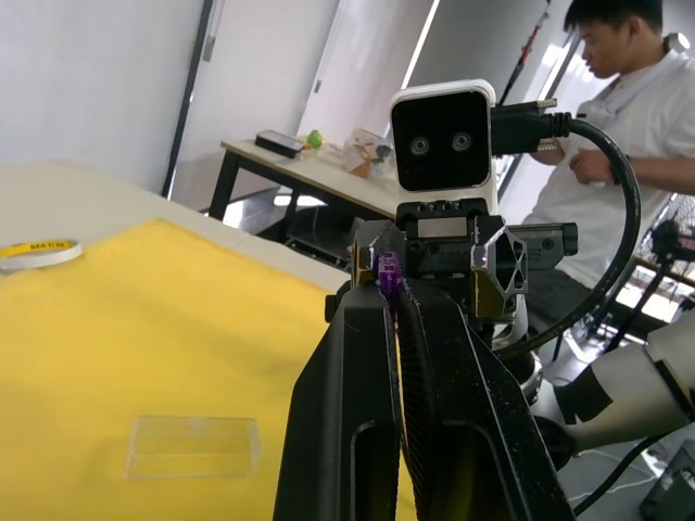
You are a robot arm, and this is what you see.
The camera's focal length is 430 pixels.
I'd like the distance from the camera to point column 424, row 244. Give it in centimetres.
Roughly 18.5 centimetres from the viewpoint.
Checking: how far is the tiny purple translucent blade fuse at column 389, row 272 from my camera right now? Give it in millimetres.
Looks like 99 millimetres.
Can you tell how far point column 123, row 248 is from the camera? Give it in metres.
0.562 metres.
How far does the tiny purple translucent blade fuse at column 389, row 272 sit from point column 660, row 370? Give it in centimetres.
Close to 31.2 centimetres.
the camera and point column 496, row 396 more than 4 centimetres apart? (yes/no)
Yes.
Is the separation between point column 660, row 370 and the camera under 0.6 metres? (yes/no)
Yes.
